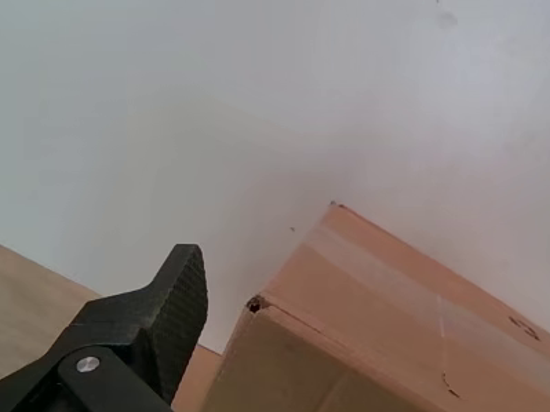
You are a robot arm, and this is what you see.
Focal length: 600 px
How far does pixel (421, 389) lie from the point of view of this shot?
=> 18.1 centimeters
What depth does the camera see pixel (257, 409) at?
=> 18.4 centimeters
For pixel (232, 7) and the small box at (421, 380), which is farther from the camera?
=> Pixel (232, 7)
